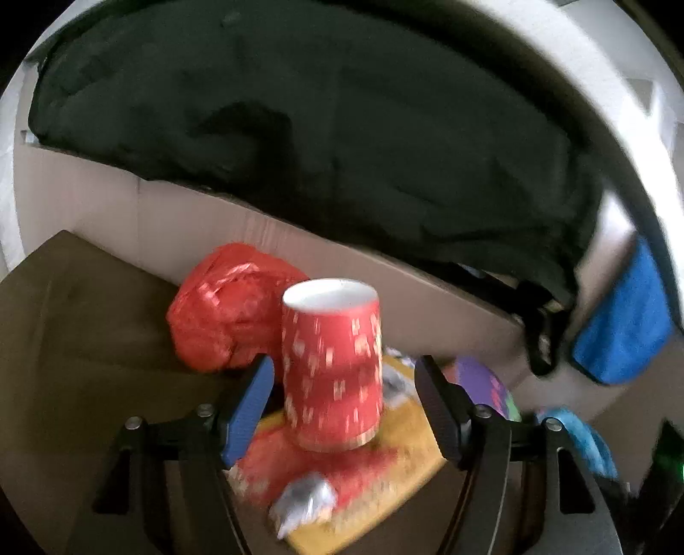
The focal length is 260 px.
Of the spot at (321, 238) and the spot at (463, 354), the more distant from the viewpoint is the spot at (463, 354).
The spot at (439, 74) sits 4 inches from the camera.
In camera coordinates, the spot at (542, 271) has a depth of 6 inches.
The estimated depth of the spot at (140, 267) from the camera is 8 inches.
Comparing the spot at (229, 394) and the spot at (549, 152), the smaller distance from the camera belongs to the spot at (229, 394).
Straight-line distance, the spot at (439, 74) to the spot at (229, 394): 7 inches.
